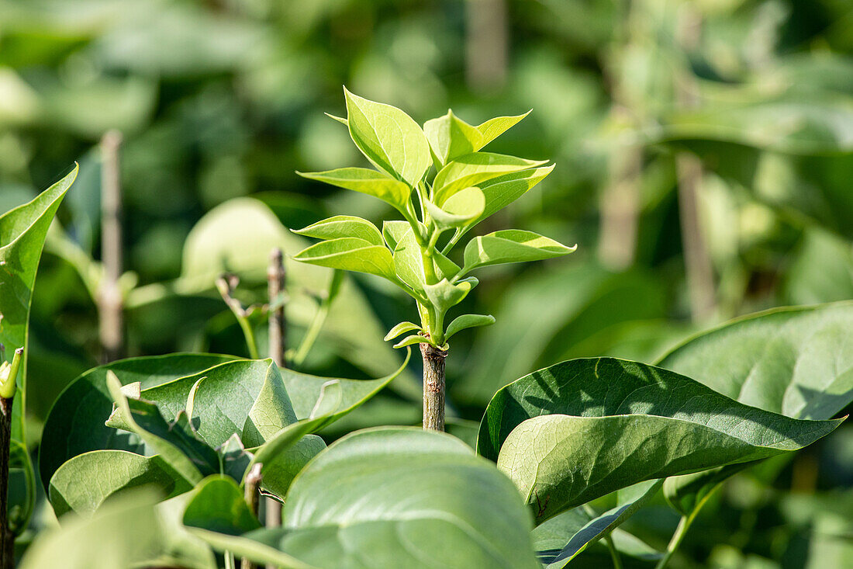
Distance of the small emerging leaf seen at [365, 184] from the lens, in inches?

Estimated at 11.3 inches.

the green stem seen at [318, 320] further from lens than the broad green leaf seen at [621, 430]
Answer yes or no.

yes

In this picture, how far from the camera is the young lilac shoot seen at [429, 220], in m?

I'd estimate 0.299 metres.

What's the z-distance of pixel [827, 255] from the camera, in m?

I'd say 0.600 metres.

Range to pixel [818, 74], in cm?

Around 63.1 centimetres.

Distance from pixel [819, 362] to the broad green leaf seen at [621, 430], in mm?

Roughly 91 millimetres.

